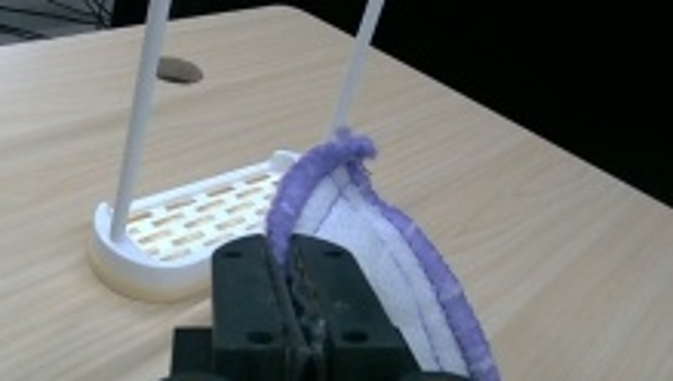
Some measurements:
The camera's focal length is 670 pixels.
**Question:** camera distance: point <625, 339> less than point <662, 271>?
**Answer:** Yes

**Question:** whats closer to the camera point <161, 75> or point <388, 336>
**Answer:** Point <388, 336>

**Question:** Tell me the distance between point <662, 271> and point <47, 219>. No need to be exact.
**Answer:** 42 cm

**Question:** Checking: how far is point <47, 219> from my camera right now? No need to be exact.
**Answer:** 35 cm

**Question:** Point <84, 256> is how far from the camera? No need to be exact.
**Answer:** 33 cm

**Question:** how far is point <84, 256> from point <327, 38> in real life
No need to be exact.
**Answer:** 44 cm

